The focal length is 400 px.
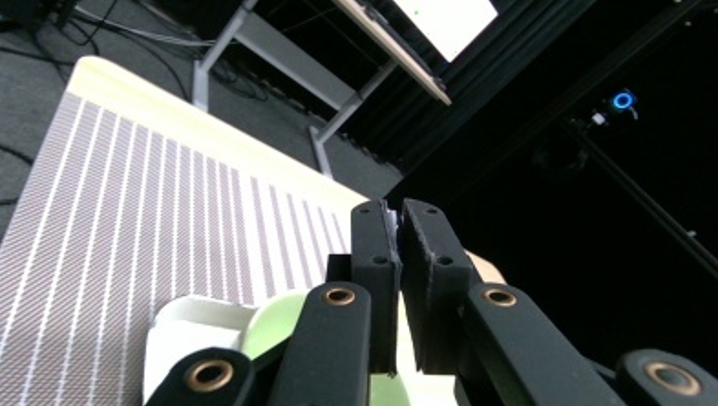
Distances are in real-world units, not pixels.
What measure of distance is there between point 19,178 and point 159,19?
1.393 metres

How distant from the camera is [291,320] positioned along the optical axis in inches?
9.51

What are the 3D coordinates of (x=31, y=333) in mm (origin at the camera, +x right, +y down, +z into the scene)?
(-157, 63, 188)

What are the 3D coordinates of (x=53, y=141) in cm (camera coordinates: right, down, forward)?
(-20.7, -4.2, 26.6)

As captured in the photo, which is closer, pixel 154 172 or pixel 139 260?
pixel 139 260

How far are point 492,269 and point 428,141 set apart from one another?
2.103 metres

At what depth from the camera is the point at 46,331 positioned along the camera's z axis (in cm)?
19.3

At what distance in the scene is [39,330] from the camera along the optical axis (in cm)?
19.1

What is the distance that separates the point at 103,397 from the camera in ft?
0.629

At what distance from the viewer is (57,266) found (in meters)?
0.216

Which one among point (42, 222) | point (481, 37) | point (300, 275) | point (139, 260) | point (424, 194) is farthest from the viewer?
point (481, 37)

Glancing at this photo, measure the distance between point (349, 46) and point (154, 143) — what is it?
2.018m

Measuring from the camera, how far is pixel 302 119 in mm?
2484

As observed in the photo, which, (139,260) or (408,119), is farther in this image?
(408,119)

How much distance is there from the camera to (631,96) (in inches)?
60.40

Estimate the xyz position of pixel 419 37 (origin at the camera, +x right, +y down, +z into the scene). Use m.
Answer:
(0.322, -0.883, 2.118)

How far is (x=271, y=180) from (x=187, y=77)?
1.671m

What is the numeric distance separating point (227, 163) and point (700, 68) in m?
1.722

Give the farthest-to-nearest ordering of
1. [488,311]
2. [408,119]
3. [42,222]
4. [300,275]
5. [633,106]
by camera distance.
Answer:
[408,119] > [633,106] > [300,275] > [42,222] > [488,311]

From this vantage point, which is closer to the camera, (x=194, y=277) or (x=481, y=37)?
(x=194, y=277)

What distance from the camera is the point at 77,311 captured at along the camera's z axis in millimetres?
208

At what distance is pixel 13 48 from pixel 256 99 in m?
1.132

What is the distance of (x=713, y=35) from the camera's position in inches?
54.86
